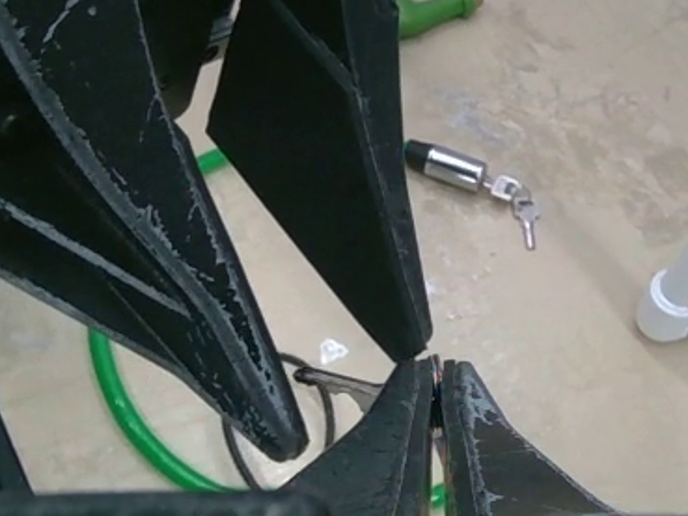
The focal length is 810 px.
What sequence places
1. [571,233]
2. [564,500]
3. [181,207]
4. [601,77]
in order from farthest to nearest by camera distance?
[601,77], [571,233], [181,207], [564,500]

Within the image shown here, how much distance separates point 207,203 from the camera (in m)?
0.140

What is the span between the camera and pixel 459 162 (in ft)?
1.793

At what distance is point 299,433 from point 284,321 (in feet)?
1.164

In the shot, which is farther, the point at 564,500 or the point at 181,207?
the point at 181,207

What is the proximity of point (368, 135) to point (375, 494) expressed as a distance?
0.291 ft

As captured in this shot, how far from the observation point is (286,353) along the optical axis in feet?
1.644

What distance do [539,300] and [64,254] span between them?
15.37 inches

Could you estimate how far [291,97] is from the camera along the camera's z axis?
0.545 ft

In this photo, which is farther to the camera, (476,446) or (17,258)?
(17,258)

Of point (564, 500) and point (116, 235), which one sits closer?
point (564, 500)

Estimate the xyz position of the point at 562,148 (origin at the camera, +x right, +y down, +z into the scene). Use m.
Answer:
(0.161, -0.081, 0.580)

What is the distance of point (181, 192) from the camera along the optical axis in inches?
5.31

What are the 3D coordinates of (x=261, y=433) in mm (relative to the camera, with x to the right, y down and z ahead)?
(-15, 34, 160)

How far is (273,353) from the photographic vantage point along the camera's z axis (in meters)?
0.153

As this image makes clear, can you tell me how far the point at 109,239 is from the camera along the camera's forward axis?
153mm

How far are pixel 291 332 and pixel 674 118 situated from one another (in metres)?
0.335

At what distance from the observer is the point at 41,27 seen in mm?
109

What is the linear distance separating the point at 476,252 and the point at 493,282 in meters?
0.025

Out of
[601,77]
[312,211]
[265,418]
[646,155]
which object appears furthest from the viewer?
[601,77]

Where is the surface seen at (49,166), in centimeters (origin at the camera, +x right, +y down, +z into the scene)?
(-5.3, -1.7, 15.6)

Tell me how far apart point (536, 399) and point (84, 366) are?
0.269m

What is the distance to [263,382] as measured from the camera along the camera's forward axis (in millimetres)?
153
